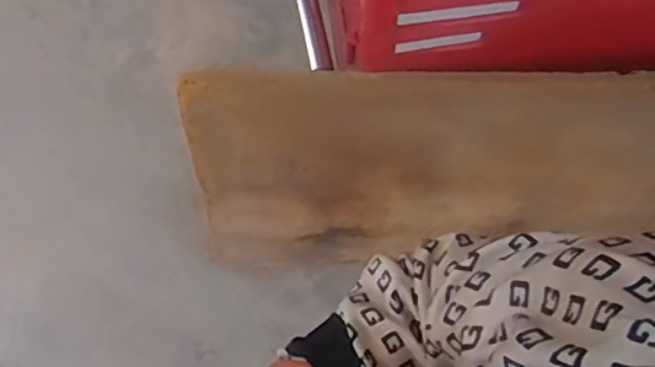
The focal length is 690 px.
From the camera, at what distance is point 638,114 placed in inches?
44.95

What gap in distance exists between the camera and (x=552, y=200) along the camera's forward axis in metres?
1.407

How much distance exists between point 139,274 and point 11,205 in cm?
34.5

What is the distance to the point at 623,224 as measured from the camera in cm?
148.3

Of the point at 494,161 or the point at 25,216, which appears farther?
the point at 25,216

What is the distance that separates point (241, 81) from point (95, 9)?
94.5cm

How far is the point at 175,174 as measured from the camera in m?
1.535

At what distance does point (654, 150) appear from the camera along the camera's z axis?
1273mm

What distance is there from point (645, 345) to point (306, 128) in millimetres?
897

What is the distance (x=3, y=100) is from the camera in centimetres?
165.7

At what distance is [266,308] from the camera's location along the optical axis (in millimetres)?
1485

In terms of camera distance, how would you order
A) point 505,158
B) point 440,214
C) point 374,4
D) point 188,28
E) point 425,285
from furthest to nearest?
1. point 188,28
2. point 440,214
3. point 505,158
4. point 374,4
5. point 425,285

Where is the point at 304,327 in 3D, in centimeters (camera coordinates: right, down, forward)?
(-5.0, 30.9, 150.5)

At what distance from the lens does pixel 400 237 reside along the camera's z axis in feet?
4.709

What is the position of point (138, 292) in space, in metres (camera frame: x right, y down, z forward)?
(-0.392, 0.225, 1.443)

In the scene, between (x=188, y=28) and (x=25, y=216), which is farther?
(x=188, y=28)

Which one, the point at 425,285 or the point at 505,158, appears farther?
the point at 505,158

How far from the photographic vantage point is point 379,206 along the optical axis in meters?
1.352

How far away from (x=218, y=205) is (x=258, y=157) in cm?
16.1

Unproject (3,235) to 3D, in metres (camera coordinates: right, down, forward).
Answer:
(-0.706, 0.111, 1.510)

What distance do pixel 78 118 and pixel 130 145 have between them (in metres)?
0.160

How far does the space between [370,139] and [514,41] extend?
29.3cm

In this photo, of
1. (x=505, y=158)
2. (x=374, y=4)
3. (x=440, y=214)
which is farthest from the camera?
(x=440, y=214)
